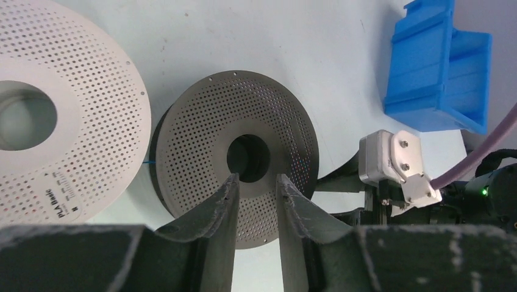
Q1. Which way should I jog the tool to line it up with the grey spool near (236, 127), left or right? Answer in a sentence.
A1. The grey spool near (236, 127) lies to the gripper's left.

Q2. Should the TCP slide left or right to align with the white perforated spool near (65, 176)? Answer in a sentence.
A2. Horizontally, the white perforated spool near (65, 176) is offset from the gripper to the left.

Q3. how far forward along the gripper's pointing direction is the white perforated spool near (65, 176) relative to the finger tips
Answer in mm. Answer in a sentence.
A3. Looking down the gripper's axis, the fingertips are behind the white perforated spool near (65, 176) by 36 millimeters.

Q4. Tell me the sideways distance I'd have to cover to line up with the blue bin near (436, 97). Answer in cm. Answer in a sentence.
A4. The arm's lateral step to align the jaws with the blue bin near (436, 97) is 28.4 centimeters right.

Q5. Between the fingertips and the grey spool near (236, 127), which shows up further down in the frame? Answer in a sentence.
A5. The fingertips are further down in the frame.

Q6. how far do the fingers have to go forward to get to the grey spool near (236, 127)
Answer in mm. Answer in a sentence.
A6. Along where the gripper points, the separation between its tips and the grey spool near (236, 127) is 120 millimeters.

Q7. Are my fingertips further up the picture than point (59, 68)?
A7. No.

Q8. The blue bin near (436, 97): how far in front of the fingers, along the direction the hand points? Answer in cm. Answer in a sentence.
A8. Depth-wise, along the approach, the blue bin near (436, 97) lies in front of the fingers by 24.6 centimeters.

